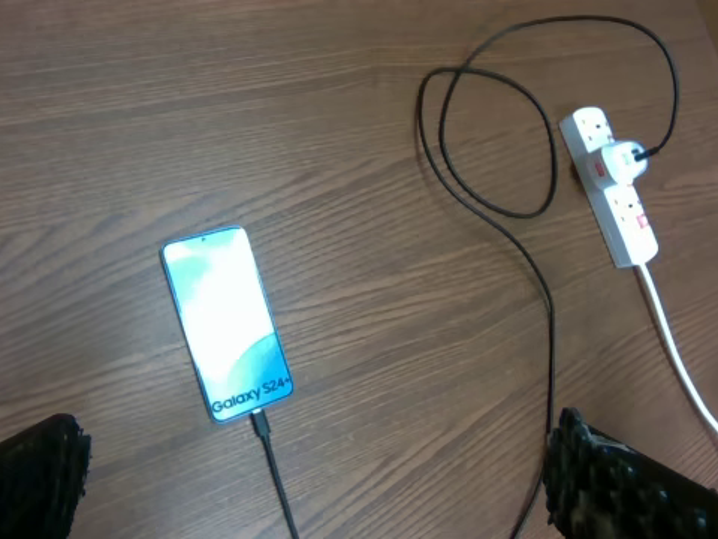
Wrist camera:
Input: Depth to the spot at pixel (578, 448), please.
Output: Around 9.2 cm
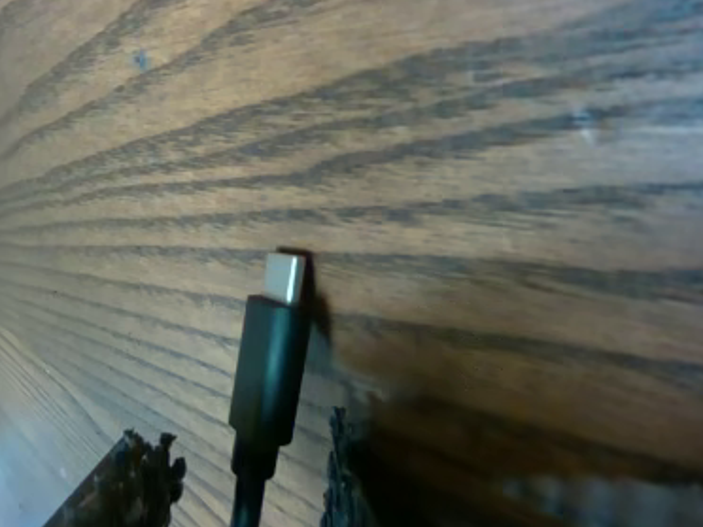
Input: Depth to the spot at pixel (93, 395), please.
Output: Around 18.8 cm
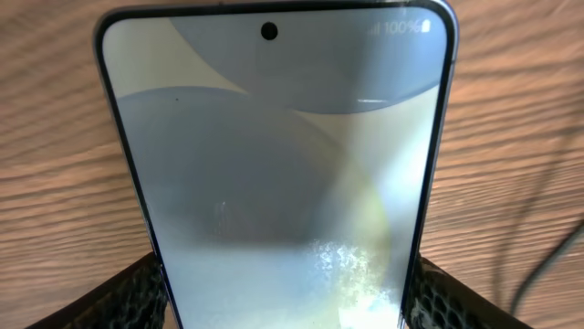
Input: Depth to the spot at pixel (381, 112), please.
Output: Around 6.5 cm
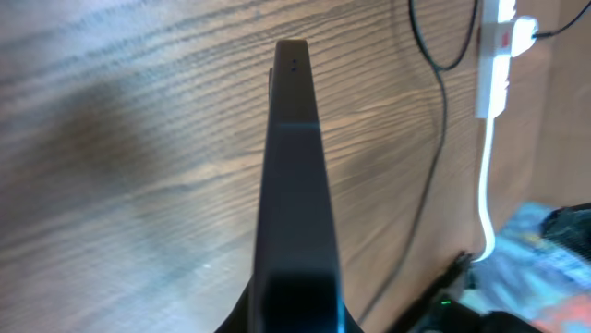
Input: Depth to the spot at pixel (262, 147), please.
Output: Around 25.8 cm
